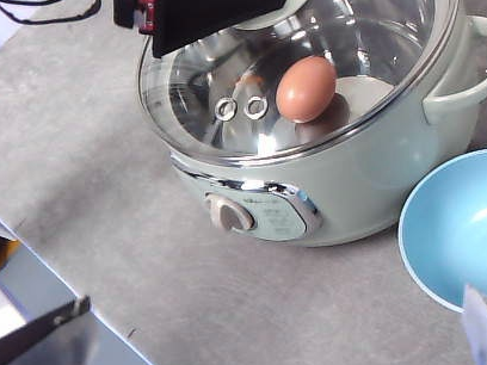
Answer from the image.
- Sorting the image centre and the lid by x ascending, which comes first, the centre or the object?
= the centre
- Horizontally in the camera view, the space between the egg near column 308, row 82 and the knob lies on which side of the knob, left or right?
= right
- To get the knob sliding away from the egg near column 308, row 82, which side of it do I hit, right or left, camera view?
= right
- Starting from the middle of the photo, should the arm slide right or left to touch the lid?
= right
